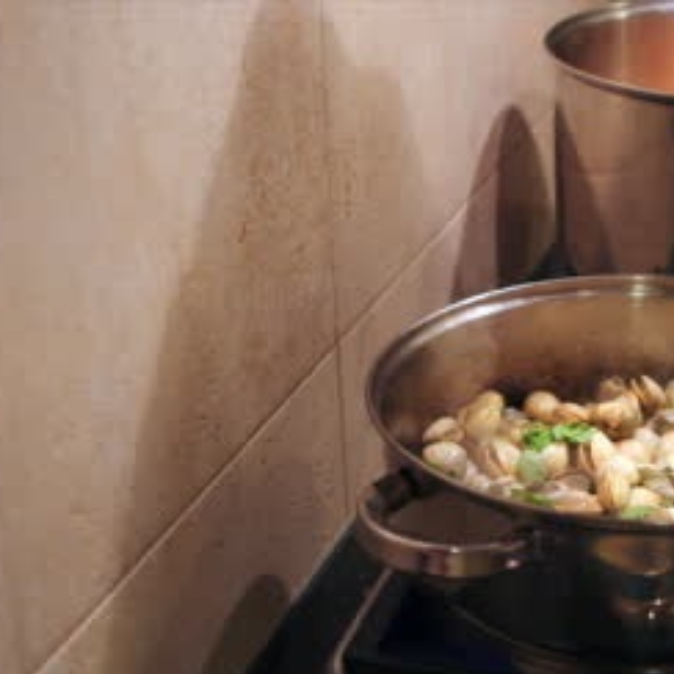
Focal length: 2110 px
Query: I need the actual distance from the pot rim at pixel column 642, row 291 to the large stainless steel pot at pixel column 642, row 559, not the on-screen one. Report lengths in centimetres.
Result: 25.9
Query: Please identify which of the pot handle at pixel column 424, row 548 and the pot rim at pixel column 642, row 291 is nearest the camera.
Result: pot handle
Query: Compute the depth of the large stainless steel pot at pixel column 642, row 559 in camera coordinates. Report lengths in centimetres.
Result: 93.5
